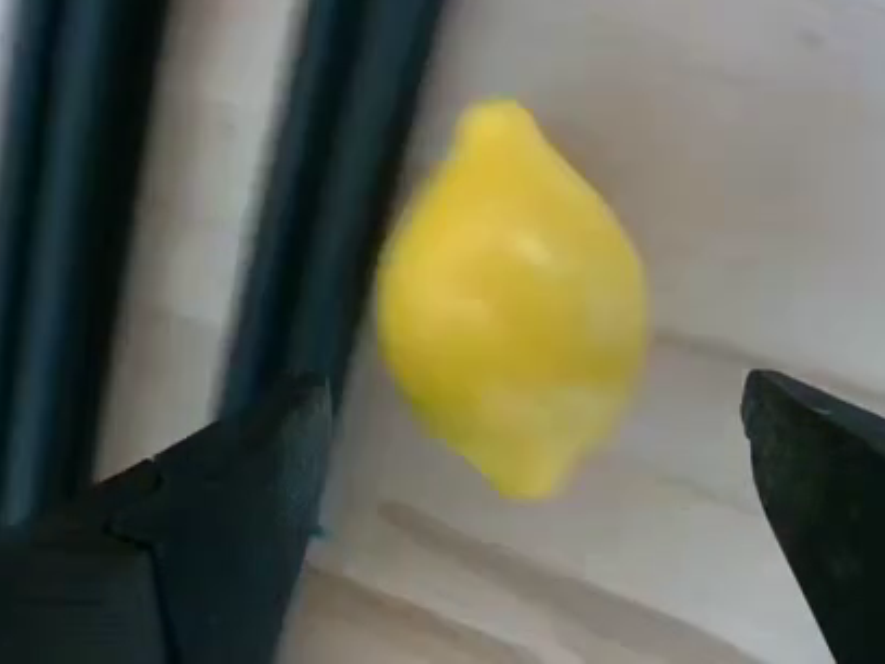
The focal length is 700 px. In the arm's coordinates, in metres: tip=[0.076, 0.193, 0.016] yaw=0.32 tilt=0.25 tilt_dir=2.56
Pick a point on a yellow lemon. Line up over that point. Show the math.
Yellow lemon: pixel (510, 296)
Going straight down, the gripper lands at: (517, 402)
Offset right in the picture ≈ -0.001 m
Offset up in the picture ≈ 0.018 m
Picture right, in the arm's axes = (cos(yaw), sin(yaw)) = (cos(0.32), sin(0.32)) = (0.949, 0.315)
Picture up, in the arm's axes = (-sin(yaw), cos(yaw)) = (-0.315, 0.949)
Move = offset right * picture right + offset up * picture up = -0.001 * (0.949, 0.315) + 0.018 * (-0.315, 0.949) = (-0.007, 0.017) m
New position = tip + move = (0.076, 0.193) + (-0.007, 0.017) = (0.069, 0.210) m
Distance to move = sqrt((-0.007)^2 + 0.017^2) = 0.018 m
Lined up before the move (within 0.02 m)? 0.018 < 0.02, so yes
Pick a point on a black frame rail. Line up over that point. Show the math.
Black frame rail: pixel (79, 209)
Going straight down, the gripper lands at: (517, 402)
Offset right in the picture ≈ -0.088 m
Offset up in the picture ≈ 0.029 m
Picture right, in the arm's axes = (cos(yaw), sin(yaw)) = (cos(0.32), sin(0.32)) = (0.949, 0.315)
Picture up, in the arm's axes = (-sin(yaw), cos(yaw)) = (-0.315, 0.949)
Move = offset right * picture right + offset up * picture up = -0.088 * (0.949, 0.315) + 0.029 * (-0.315, 0.949) = (-0.093, 0.000) m
New position = tip + move = (0.076, 0.193) + (-0.093, 0.000) = (-0.017, 0.193) m
Distance to move = sqrt((-0.093)^2 + 0.000^2) = 0.093 m
Lined up before the move (within 0.02 m)? 0.093 >= 0.02, so no
